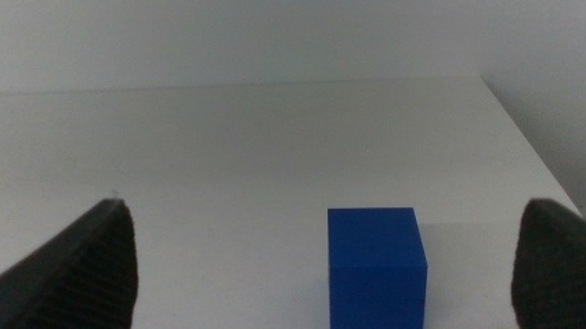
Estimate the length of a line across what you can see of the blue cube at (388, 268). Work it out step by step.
True span ≈ 4.8 cm
Edge pixels: (329, 268), (426, 268)
Span in the image = 426 − 329 = 97 px
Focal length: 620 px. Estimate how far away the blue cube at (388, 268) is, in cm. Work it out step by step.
Depth = focal length × true span / span in the image = 620 × 4.8 / 97 = 30.7 cm
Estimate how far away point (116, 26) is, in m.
0.639
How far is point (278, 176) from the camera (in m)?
0.500
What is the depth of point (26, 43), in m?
0.645
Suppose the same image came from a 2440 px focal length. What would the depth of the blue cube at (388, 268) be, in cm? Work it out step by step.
Depth = focal length × true span / span in the image = 2440 × 4.8 / 97 = 120.7 cm
